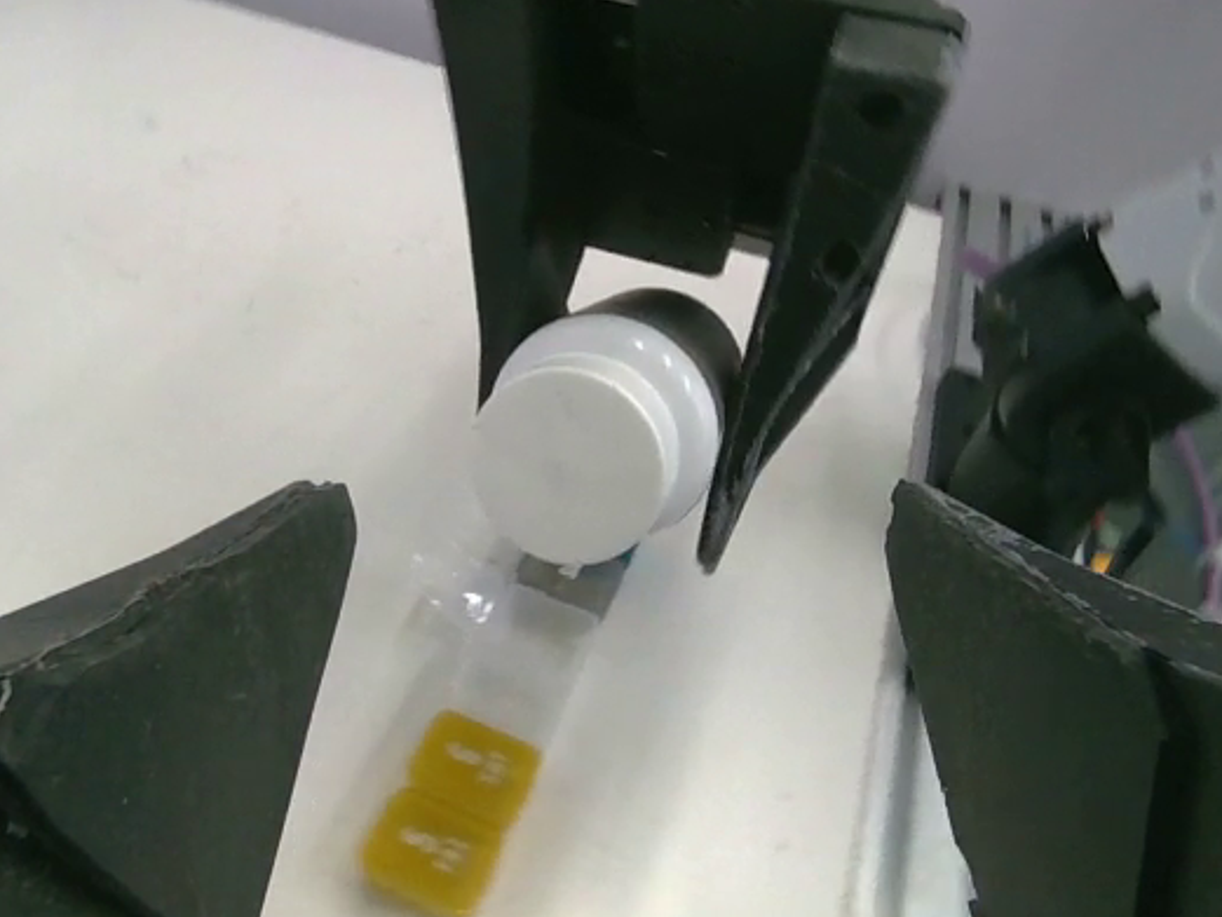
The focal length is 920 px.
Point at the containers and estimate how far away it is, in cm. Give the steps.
Location: (477, 723)
Opposite edges: (407, 903), (569, 578)
Span in pixels = sqrt((569 - 407)^2 + (903 - 578)^2) = 363 px
Physical span ≈ 12.6 cm
Distance = focal length * physical span / span in pixels = 920 * 12.6 / 363 = 31.9 cm
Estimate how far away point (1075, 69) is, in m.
0.586
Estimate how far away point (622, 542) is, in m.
0.174
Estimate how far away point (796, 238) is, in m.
0.183
